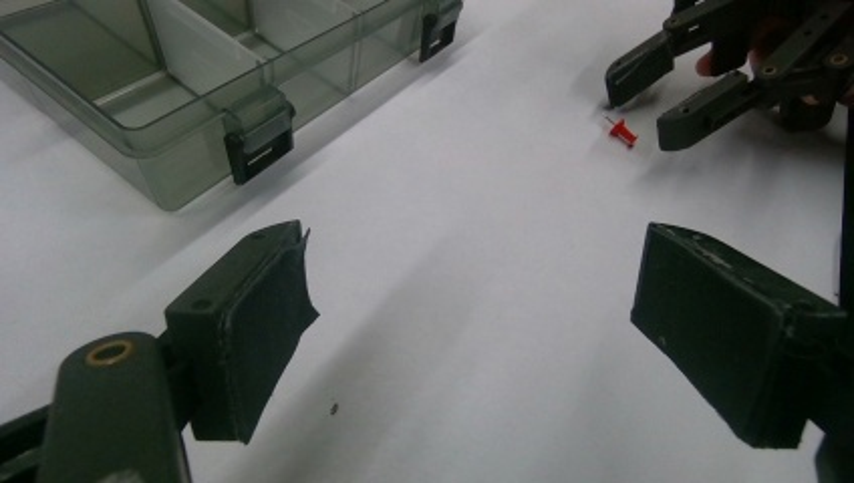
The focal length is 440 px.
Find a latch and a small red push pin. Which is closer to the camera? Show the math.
Latch: at (258, 115), depth ≈ 14.6 cm
Small red push pin: at (621, 131), depth ≈ 23.0 cm
Comparison: 14.6 < 23.0
Closer to the camera: latch
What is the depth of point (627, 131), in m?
0.230
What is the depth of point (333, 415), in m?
0.130
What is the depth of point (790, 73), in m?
0.201
